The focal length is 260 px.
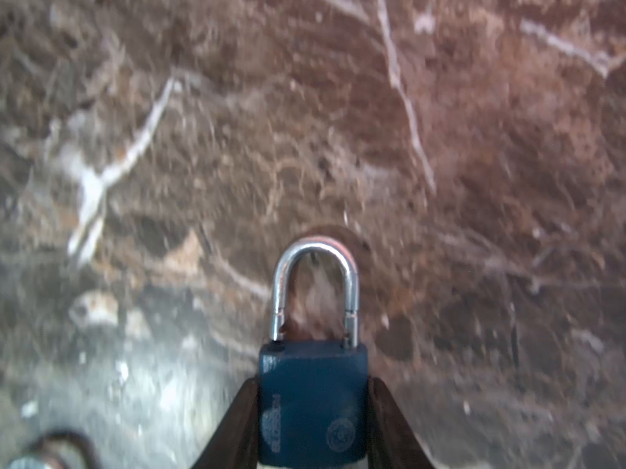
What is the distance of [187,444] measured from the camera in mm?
94

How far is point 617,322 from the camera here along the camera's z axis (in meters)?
0.109

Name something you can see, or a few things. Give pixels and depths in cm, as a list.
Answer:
- held blue padlock (313,422): 8.0 cm

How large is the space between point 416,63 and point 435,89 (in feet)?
0.040

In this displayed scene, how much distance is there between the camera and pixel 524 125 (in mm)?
109

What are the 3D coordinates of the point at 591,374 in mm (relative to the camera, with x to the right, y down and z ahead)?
(115, 54, 107)

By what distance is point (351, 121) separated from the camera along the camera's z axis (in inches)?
4.07

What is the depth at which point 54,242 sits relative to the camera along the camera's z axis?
0.093 m

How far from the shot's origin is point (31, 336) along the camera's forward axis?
9.1cm

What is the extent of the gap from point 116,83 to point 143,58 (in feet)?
0.043

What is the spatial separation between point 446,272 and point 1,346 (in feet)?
0.542

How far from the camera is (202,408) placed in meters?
0.095

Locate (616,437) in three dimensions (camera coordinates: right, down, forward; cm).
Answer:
(12.5, 7.8, 10.7)

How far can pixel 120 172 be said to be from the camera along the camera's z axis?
9.6cm
